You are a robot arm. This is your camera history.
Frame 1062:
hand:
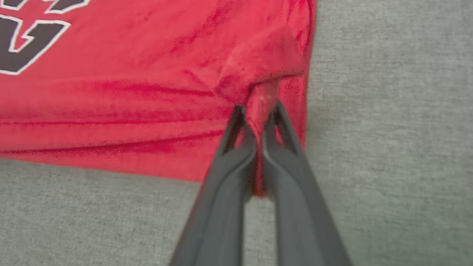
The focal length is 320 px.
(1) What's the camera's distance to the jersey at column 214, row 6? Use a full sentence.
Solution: From where the picture was taken, the jersey at column 214, row 6 is about 171 mm away.
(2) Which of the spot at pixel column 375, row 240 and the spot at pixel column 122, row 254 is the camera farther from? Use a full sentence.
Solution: Comparing the spot at pixel column 375, row 240 with the spot at pixel column 122, row 254, the object at greater depth is the spot at pixel column 122, row 254.
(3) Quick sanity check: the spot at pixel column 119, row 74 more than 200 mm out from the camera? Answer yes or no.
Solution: No.
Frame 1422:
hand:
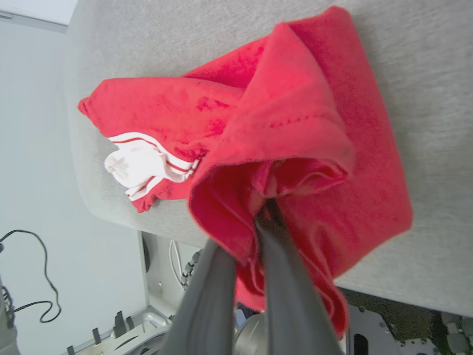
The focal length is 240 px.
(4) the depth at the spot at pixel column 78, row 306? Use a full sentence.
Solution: The depth of the spot at pixel column 78, row 306 is 964 mm.
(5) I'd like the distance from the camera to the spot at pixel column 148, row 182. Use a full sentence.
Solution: Along the camera's viewing axis, the spot at pixel column 148, row 182 is 299 mm out.
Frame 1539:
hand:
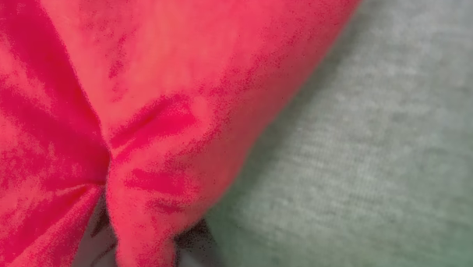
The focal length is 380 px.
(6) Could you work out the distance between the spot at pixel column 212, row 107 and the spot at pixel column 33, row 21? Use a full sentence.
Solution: The straight-line distance between the spot at pixel column 212, row 107 and the spot at pixel column 33, row 21 is 54 mm.
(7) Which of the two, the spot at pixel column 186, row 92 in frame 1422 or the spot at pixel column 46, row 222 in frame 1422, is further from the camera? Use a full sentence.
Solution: Of the spot at pixel column 186, row 92 in frame 1422 and the spot at pixel column 46, row 222 in frame 1422, the one farther from the camera is the spot at pixel column 46, row 222 in frame 1422.
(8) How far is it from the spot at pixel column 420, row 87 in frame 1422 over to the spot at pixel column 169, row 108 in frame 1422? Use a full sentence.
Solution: The spot at pixel column 169, row 108 in frame 1422 lies at a distance from the spot at pixel column 420, row 87 in frame 1422 of about 188 mm.
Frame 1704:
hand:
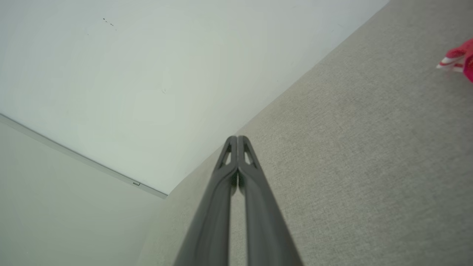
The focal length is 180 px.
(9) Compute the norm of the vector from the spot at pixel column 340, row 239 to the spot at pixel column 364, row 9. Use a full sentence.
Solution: The direct distance between the spot at pixel column 340, row 239 and the spot at pixel column 364, row 9 works out to 601 mm.
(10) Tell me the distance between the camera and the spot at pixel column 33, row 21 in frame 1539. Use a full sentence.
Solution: The camera depth at the spot at pixel column 33, row 21 in frame 1539 is 89 mm.
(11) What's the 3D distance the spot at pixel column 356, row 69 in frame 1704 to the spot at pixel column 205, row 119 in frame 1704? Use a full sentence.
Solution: distance from the spot at pixel column 356, row 69 in frame 1704 to the spot at pixel column 205, row 119 in frame 1704 is roughly 561 mm
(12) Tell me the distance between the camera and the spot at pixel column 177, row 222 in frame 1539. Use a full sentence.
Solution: The spot at pixel column 177, row 222 in frame 1539 is at a depth of 75 mm.
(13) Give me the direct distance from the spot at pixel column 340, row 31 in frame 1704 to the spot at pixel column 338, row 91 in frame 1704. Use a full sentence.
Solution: The 3D distance between the spot at pixel column 340, row 31 in frame 1704 and the spot at pixel column 338, row 91 in frame 1704 comes to 362 mm.
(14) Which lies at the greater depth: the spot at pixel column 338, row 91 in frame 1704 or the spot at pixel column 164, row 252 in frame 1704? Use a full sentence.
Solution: Of the spot at pixel column 338, row 91 in frame 1704 and the spot at pixel column 164, row 252 in frame 1704, the more distant from the viewpoint is the spot at pixel column 164, row 252 in frame 1704.
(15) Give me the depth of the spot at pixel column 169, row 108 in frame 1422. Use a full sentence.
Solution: Along the camera's viewing axis, the spot at pixel column 169, row 108 in frame 1422 is 220 mm out.
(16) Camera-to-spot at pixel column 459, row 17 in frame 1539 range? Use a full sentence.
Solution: The depth of the spot at pixel column 459, row 17 in frame 1539 is 77 mm.
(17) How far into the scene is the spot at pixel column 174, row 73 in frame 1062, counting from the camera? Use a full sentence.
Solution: In camera coordinates, the spot at pixel column 174, row 73 in frame 1062 has a depth of 153 mm.
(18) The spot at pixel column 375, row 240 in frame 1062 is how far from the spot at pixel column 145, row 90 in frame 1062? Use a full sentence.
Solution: The segment joining the spot at pixel column 145, row 90 in frame 1062 and the spot at pixel column 375, row 240 in frame 1062 has a length of 119 mm.
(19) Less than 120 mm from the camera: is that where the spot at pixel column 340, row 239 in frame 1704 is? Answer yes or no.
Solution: No.
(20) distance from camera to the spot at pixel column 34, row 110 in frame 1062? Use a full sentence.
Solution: The estimated depth of the spot at pixel column 34, row 110 in frame 1062 from the camera is 166 mm.
